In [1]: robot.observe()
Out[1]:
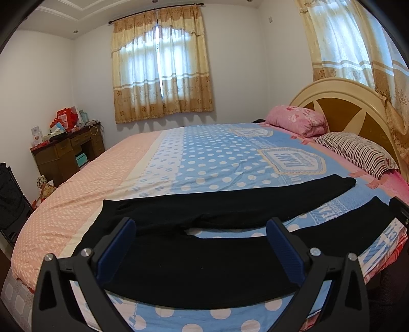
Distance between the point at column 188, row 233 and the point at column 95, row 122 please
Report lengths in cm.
254.6
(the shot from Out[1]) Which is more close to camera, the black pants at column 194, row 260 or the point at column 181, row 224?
black pants at column 194, row 260
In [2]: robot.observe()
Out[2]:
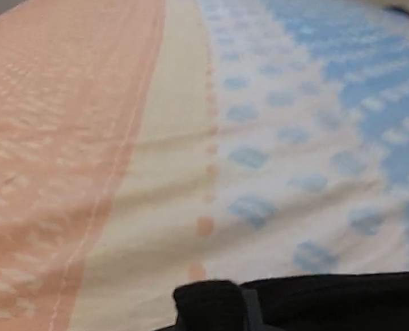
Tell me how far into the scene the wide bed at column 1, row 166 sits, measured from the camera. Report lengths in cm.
24.1
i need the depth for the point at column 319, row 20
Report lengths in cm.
72.9
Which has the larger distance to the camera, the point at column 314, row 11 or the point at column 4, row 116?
point at column 314, row 11
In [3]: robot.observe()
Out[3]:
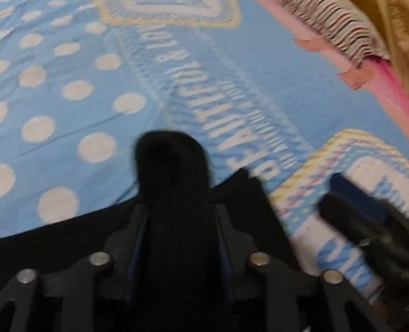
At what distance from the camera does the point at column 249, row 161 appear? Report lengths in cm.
22.9
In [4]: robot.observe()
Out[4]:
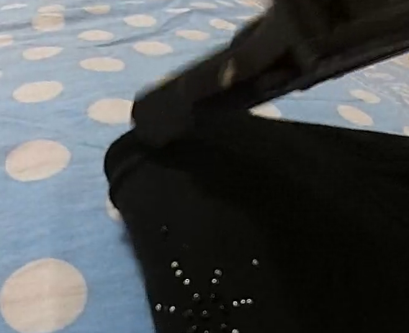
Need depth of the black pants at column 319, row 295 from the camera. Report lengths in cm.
12.3
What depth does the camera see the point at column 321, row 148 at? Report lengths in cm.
17.6
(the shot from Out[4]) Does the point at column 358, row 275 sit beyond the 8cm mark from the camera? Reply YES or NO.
YES
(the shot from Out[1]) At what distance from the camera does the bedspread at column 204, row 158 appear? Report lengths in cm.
71.5
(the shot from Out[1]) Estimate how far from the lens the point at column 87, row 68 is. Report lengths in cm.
169.3
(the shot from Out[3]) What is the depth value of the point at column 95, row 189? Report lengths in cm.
17.3
